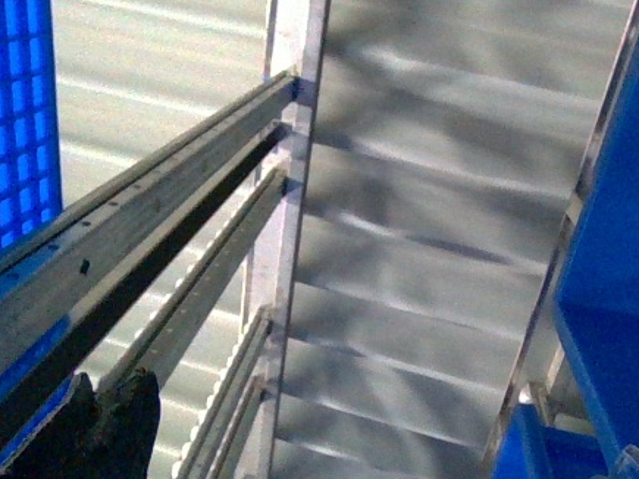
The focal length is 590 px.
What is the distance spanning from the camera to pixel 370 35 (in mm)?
990

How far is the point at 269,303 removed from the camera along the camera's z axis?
1198 millimetres

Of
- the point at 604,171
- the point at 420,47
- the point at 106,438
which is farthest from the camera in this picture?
the point at 420,47

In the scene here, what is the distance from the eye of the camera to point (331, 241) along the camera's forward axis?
3.763 ft

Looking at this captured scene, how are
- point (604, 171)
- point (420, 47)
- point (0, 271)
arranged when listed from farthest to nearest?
point (420, 47)
point (604, 171)
point (0, 271)

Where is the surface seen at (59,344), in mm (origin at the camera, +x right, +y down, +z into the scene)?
(-177, 72, 412)

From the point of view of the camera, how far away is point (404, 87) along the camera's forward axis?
1.009m

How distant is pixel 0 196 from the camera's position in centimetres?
35.7

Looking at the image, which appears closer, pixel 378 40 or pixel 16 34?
pixel 16 34

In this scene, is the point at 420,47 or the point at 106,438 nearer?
the point at 106,438

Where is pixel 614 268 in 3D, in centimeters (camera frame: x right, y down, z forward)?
(22.5, 2.2, 42.6)

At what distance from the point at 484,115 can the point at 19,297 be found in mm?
841

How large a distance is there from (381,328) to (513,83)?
21.11 inches

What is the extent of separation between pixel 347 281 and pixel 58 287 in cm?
84.6

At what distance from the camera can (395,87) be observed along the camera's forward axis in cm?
101.3

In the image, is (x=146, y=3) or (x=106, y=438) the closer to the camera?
(x=106, y=438)

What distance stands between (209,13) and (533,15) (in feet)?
1.814

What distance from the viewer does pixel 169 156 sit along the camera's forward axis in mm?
531

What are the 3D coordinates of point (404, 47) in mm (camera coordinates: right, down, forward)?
(144, -321, 985)

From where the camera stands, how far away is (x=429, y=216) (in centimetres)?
108.1

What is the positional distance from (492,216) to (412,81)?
0.922 feet

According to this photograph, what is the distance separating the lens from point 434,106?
3.307ft

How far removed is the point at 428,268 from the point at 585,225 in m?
0.700
